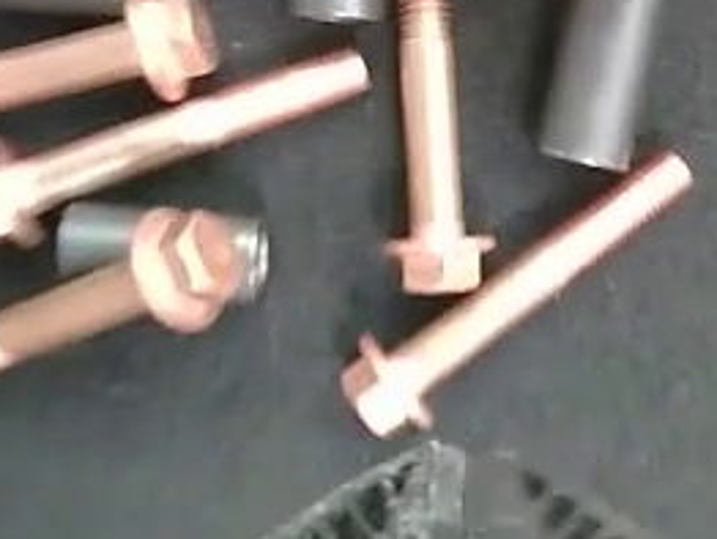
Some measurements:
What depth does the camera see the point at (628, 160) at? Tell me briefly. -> Looking through the camera, the point at (628, 160) is about 230 millimetres away.
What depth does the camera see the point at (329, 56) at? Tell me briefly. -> Looking through the camera, the point at (329, 56) is about 234 millimetres away.
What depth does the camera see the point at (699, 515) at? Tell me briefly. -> Looking through the camera, the point at (699, 515) is about 247 millimetres away.
